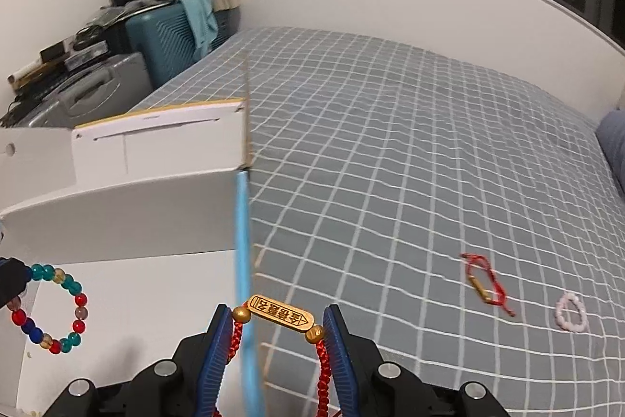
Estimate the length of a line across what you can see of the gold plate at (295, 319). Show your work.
Real span ≈ 2.9 cm
Opposite edges: (247, 301), (313, 325)
Span in pixels = √((313 − 247)² + (325 − 301)²) = 70 px
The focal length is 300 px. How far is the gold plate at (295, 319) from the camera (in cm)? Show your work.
Depth = focal length × real span ÷ span in pixels = 300 × 2.9 ÷ 70 = 12.4 cm
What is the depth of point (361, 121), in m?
0.565
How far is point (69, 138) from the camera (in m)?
0.419
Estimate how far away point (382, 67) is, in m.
0.730
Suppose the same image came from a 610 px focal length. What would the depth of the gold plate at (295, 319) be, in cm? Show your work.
Depth = focal length × real span ÷ span in pixels = 610 × 2.9 ÷ 70 = 25.3 cm
